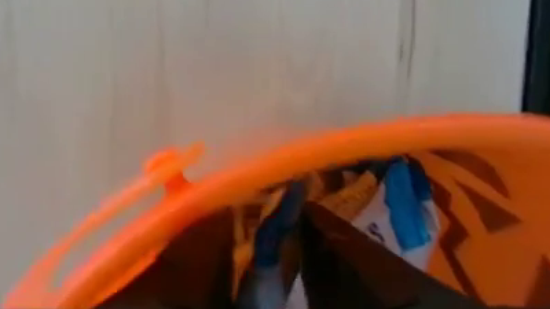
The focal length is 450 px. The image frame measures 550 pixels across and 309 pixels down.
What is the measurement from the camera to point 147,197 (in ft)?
0.563

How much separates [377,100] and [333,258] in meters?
0.112

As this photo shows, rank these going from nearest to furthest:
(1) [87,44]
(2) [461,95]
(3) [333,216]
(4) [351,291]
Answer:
(4) [351,291], (3) [333,216], (1) [87,44], (2) [461,95]

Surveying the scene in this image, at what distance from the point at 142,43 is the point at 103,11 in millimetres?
18

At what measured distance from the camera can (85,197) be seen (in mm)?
168

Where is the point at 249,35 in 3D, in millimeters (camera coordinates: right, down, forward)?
(-10, -45, 166)

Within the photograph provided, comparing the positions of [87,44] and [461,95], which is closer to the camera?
[87,44]

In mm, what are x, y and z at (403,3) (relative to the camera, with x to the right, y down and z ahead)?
(48, -57, 173)

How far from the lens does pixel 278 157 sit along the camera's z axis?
0.170m

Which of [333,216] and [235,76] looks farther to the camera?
[235,76]

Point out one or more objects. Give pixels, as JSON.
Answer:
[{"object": "slim blue-and-white bar", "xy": [268, 257]}, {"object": "orange cup", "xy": [502, 213]}]

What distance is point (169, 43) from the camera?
162 mm

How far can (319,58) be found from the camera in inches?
6.76

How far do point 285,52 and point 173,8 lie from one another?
4.4cm

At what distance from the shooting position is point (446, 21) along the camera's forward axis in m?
0.177

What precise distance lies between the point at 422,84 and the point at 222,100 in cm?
7.9

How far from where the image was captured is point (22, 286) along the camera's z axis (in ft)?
0.557

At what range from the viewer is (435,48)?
0.178 metres
